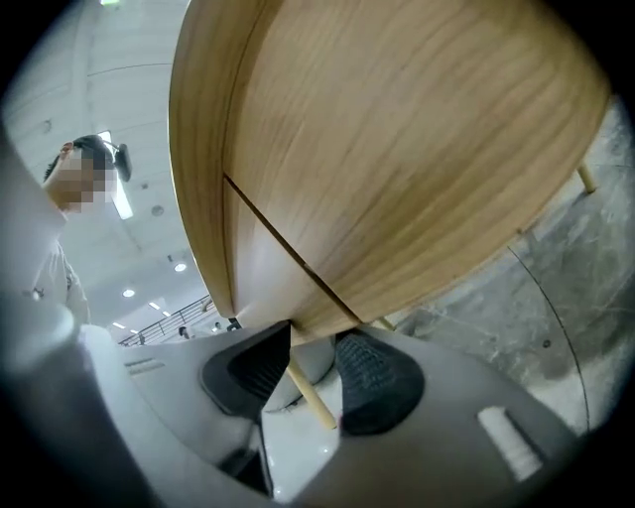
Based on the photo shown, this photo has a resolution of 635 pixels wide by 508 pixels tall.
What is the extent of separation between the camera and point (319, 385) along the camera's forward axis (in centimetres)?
55.4

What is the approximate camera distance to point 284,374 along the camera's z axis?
51.7cm

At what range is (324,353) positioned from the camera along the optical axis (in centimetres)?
59.8

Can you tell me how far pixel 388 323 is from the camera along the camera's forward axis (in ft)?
1.46

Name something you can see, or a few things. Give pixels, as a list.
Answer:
- slim round wooden leg (310, 396)
